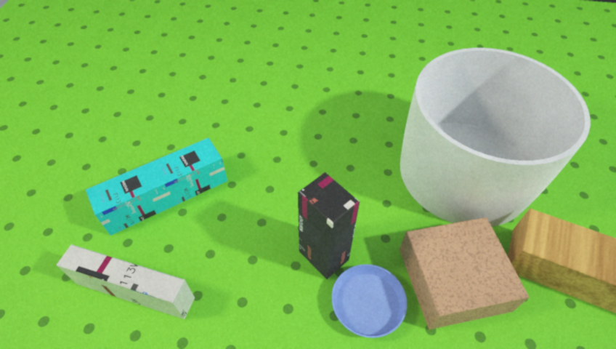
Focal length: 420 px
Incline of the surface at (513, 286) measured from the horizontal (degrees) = 0
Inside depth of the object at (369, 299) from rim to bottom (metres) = 0.008
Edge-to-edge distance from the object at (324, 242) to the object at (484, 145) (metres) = 0.087
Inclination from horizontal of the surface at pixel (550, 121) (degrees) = 88
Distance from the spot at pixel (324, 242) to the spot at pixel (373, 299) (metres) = 0.072
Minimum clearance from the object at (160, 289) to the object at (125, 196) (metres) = 0.029
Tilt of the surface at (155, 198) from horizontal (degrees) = 90
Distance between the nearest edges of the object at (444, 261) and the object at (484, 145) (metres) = 0.006
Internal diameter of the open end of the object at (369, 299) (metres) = 0.056
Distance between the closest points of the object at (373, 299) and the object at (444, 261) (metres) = 0.012
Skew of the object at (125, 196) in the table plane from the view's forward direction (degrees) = 58
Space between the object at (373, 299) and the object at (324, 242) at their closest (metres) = 0.008
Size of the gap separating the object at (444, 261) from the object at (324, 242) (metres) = 0.046
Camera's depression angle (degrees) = 53
